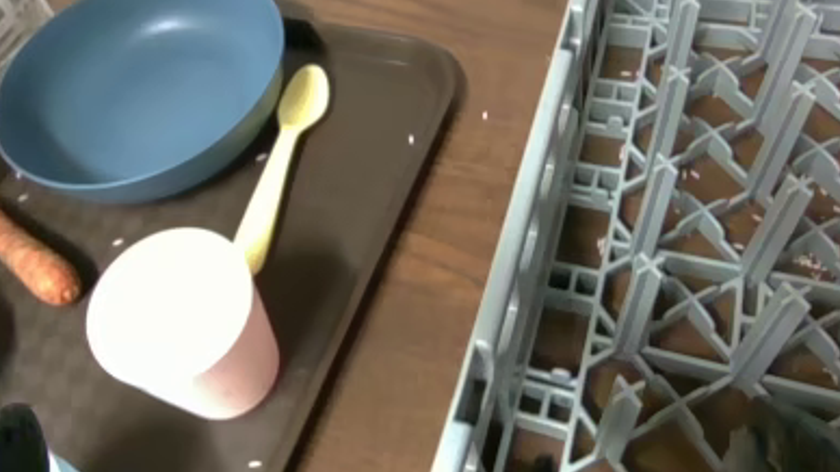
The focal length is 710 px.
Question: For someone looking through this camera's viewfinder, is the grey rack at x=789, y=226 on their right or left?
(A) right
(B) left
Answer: A

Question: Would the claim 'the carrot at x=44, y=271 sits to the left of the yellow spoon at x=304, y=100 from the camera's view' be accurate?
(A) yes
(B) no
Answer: A

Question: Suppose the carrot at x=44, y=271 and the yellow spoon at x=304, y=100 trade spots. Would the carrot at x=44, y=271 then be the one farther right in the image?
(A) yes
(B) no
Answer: A

